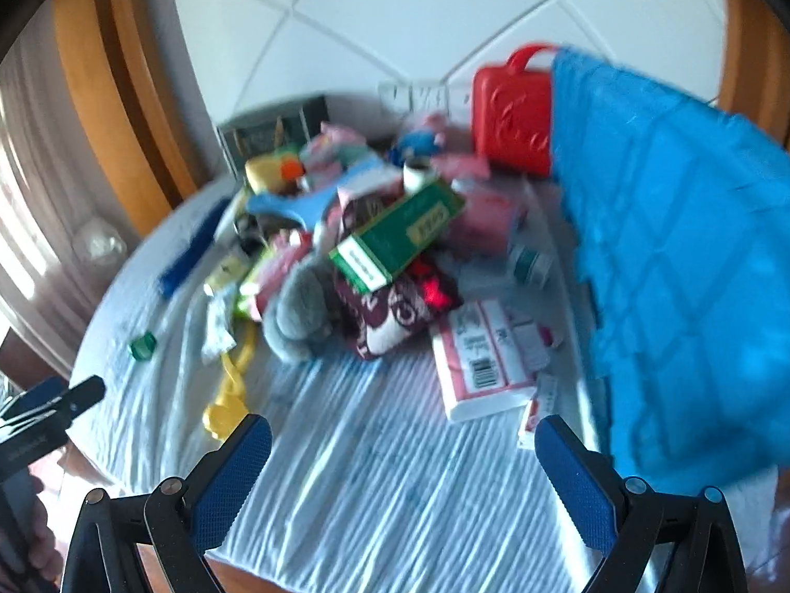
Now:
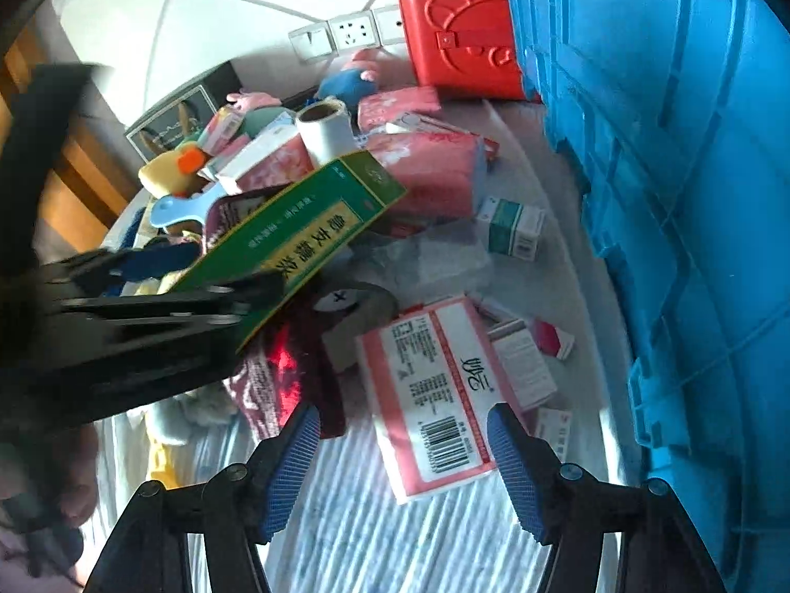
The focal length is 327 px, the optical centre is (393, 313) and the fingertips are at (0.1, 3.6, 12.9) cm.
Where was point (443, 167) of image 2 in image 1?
[490, 220]
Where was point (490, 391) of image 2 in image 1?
[510, 347]
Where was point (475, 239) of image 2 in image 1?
[506, 269]
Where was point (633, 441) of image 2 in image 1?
[600, 401]
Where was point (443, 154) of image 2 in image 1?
[491, 211]
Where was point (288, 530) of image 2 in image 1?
[348, 444]
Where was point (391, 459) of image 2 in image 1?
[448, 379]
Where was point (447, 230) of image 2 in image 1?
[488, 261]
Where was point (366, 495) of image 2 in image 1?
[417, 419]
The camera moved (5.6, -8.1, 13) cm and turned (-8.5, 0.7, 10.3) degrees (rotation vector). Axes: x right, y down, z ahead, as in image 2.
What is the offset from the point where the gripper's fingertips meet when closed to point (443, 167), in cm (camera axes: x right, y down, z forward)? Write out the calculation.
Same point in image 1: (490, 220)
Lens distortion: too large to triangulate
Estimated depth ≈ 25.6 cm
Right of the camera ≈ 4.2 cm
Down from the camera ≈ -12.5 cm
Offset = (right, down, depth) − fingertips = (4.2, -12.5, 25.6) − (0.1, 3.6, 12.9) = (4.1, -16.1, 12.7) cm
Would closing now pinch that exact spot? no
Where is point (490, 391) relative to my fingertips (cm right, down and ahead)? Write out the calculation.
Same point in image 1: (510, 347)
Lens distortion: small
Without the rotation = (510, 347) rotated by (8.5, -0.7, -10.3) degrees = (505, 278)
Parallax in y = 278 − 391 = -113 px
Pixels from centre = 278 − 313 = -35 px
Depth = (focal length × move down − pixels from centre × move ahead) / parallax = (327 × (-8.1) − (-35) × 13) / (-113) = (-2648.7 − (-455)) / (-113) = -2193.7 / (-113) = 19.4 cm
Right of the camera ≈ 6.1 cm
Down from the camera ≈ 4.9 cm
Offset = (right, down, depth) − fingertips = (6.1, 4.9, 19.4) − (0.1, 3.6, 12.9) = (6.0, 1.3, 6.5) cm
Would closing now pinch that exact spot? no
